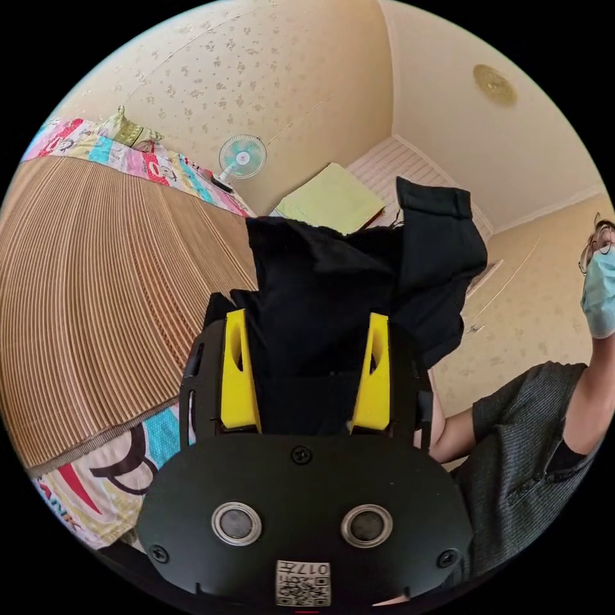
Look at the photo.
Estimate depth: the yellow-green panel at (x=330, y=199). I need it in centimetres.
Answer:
about 254.9 cm
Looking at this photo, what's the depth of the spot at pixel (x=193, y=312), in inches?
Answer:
about 17.3 in
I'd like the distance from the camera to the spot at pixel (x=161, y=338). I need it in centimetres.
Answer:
about 32.0 cm
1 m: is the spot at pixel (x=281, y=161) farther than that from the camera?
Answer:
yes
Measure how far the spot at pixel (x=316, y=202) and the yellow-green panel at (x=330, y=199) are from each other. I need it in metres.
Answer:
about 0.218 m
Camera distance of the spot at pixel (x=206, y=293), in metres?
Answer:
about 0.536 m
